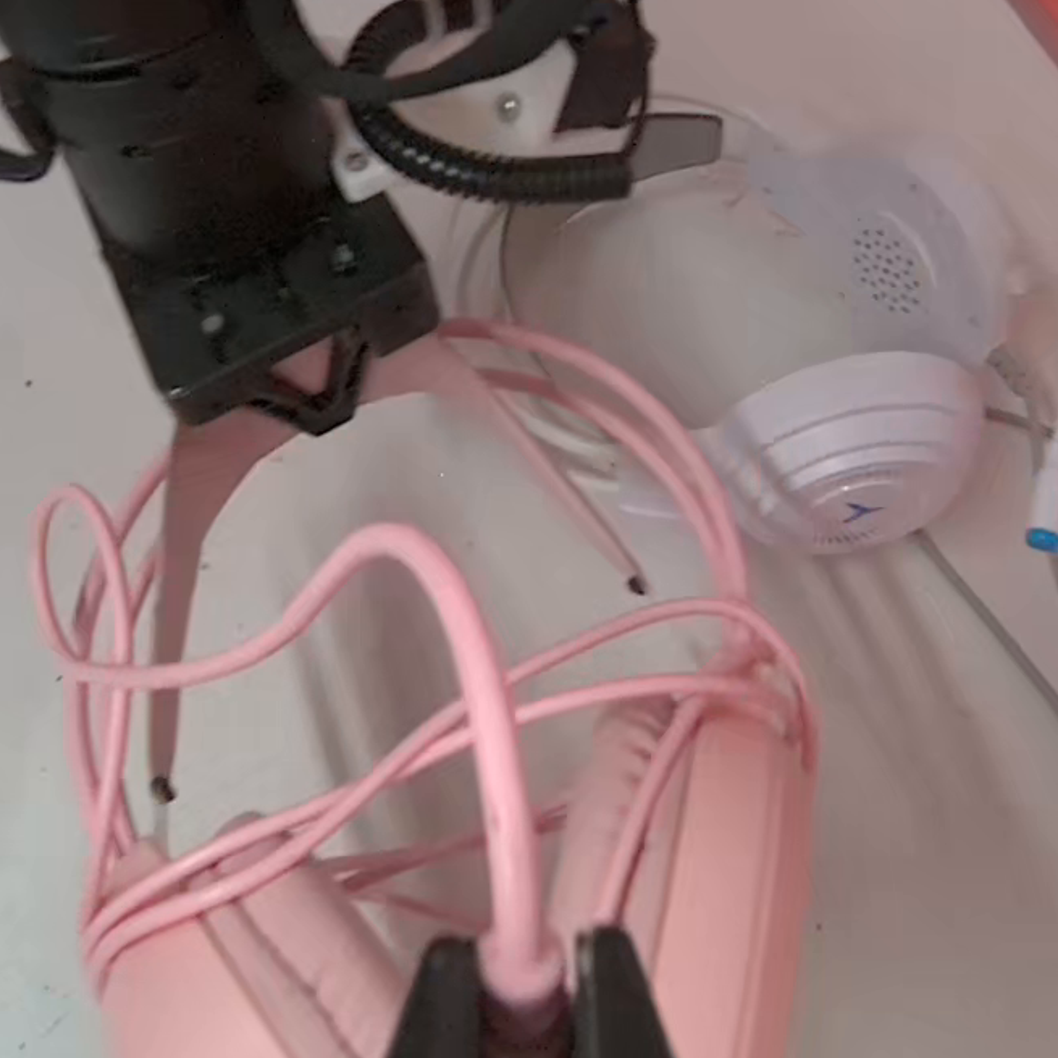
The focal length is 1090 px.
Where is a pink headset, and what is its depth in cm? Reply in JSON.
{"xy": [243, 966], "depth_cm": 19.6}
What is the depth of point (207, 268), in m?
0.249
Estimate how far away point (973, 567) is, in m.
0.437
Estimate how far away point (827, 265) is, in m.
0.497
